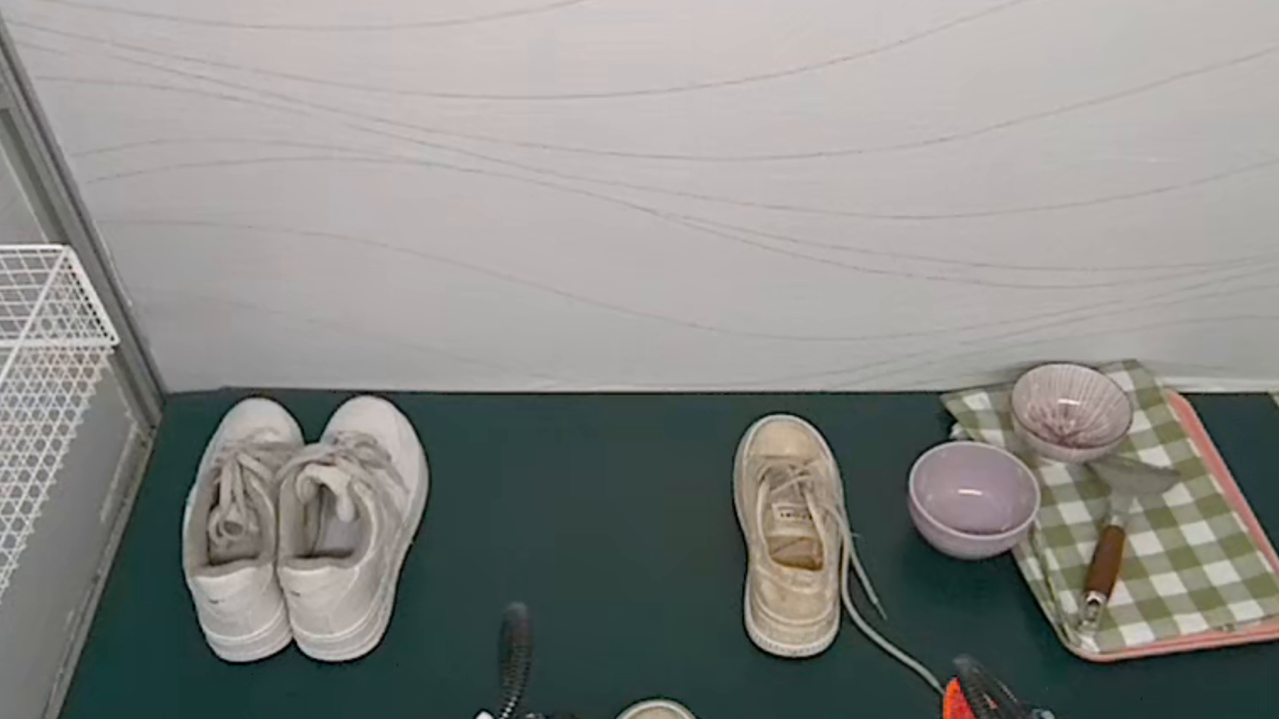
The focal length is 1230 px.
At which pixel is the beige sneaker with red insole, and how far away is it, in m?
(787, 470), 1.079 m
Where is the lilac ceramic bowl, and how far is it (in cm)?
(969, 498), 112.5 cm
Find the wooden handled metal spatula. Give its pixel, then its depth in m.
(1129, 486), 1.136 m
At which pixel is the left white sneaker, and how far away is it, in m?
(232, 535), 1.040 m
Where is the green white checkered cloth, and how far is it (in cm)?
(1165, 569), 110.2 cm
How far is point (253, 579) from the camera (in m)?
0.985
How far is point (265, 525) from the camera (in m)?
1.033
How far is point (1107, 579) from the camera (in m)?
1.080
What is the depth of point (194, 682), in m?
1.030
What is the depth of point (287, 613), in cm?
102.2
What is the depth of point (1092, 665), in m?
1.046
